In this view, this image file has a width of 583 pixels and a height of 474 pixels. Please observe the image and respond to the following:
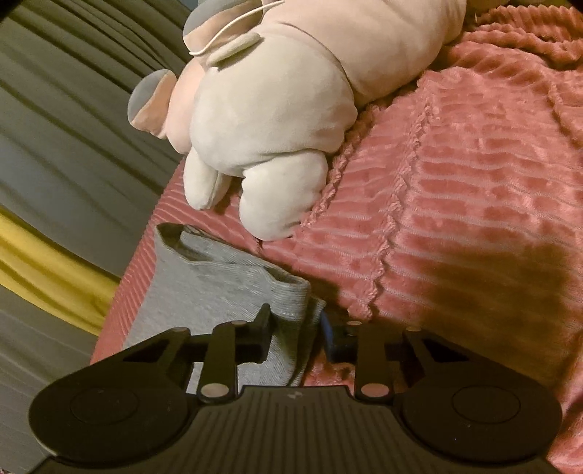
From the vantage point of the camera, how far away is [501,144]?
128mm

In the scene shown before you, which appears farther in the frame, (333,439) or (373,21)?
(373,21)

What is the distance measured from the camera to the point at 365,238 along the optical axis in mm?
172

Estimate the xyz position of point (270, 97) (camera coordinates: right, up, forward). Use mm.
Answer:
(-16, 105, 169)

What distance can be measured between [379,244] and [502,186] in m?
0.088

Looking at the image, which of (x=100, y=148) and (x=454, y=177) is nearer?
(x=454, y=177)

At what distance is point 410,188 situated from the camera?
0.162 m

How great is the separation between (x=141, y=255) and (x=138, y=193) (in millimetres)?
957

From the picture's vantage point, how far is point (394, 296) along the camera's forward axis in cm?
14.5

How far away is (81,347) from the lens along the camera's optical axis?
103.8 cm

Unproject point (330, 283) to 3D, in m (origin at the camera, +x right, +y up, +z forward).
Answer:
(0.024, -0.024, 0.177)

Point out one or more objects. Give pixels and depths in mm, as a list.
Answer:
- plush toy [277,120]: 176 mm

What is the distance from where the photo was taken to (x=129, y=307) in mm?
429

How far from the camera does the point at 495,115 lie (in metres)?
0.137

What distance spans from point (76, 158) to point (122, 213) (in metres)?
0.400

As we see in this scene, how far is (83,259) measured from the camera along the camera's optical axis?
1.059m

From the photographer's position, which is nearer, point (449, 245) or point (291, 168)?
point (449, 245)

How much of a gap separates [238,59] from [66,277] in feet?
4.589
